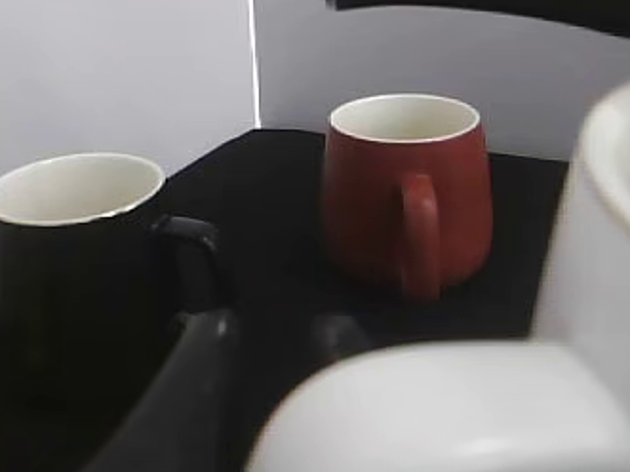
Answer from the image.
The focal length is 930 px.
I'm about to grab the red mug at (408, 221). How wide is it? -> Looks like 9cm.
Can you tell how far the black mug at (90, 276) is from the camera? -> The black mug at (90, 276) sits about 40cm away.
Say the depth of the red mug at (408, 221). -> Roughly 46cm from the viewpoint.
